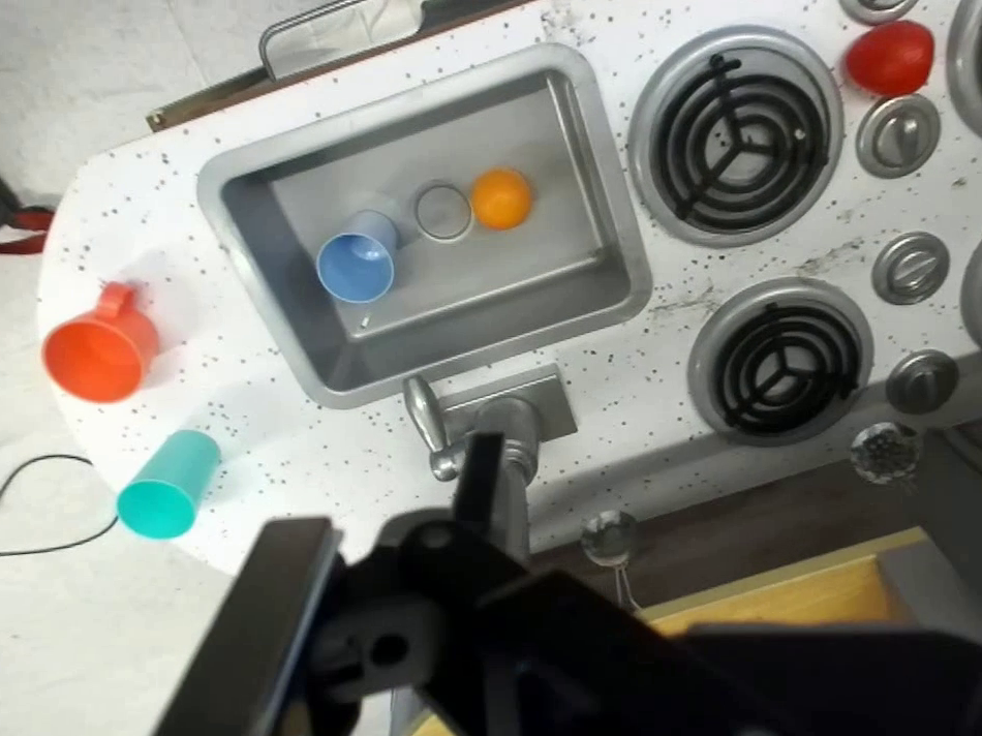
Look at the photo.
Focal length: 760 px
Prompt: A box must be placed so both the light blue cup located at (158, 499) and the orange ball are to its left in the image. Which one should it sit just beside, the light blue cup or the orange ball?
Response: The orange ball.

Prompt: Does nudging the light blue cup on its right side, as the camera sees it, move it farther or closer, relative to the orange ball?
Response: Farther.

